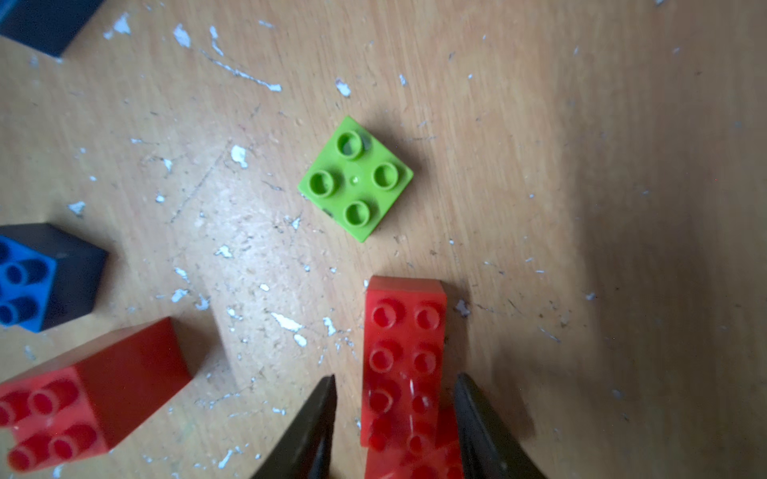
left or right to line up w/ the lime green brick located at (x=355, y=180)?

left

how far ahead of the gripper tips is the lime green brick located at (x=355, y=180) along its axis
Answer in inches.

1.2

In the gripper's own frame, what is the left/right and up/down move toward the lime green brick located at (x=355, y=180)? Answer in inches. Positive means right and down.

-0.5, -2.4

